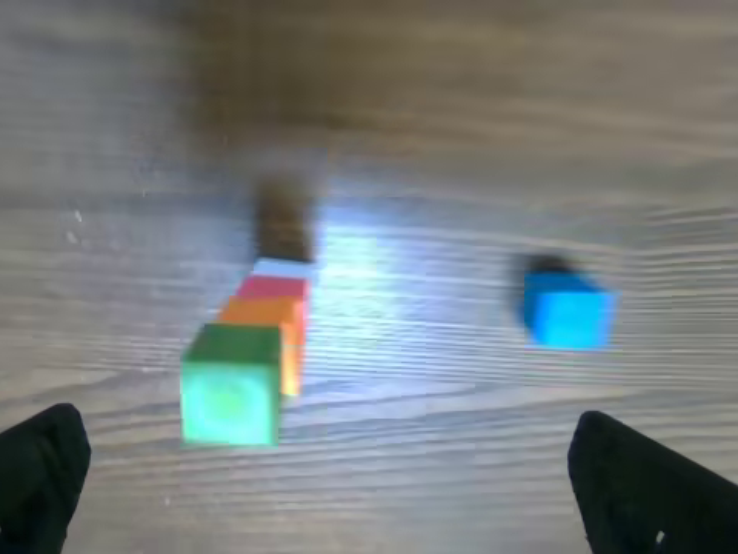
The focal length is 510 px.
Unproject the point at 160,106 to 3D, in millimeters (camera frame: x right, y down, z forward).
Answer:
(-85, -69, 198)

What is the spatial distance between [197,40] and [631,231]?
0.643ft

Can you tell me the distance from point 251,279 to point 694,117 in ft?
0.614

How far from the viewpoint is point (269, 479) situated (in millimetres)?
259

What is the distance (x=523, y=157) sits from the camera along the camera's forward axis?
0.698 ft

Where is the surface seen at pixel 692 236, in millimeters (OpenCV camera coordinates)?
(138, -17, 228)

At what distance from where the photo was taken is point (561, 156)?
8.42 inches

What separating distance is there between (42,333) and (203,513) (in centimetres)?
12.7

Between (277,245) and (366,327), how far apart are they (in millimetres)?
56

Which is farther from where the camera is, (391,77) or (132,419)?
(132,419)

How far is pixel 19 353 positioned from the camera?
0.228 metres

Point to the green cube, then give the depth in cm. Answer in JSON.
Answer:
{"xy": [232, 390], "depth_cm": 11.7}

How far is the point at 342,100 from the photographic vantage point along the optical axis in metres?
0.201

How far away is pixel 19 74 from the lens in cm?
19.0

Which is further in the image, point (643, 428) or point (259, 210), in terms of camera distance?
point (643, 428)

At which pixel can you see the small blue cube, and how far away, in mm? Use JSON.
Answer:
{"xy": [566, 313], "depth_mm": 207}

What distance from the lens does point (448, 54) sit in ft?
0.653

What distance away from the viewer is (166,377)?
9.30 inches

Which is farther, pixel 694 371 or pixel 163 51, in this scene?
pixel 694 371

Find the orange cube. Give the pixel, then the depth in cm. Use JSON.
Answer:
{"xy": [259, 310], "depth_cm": 15.5}
